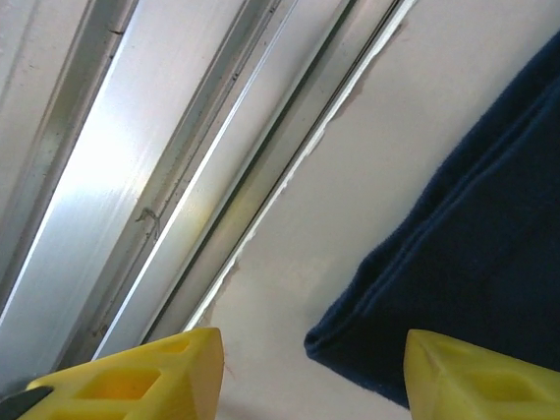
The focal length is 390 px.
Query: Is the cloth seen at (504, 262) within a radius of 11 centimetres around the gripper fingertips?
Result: Yes
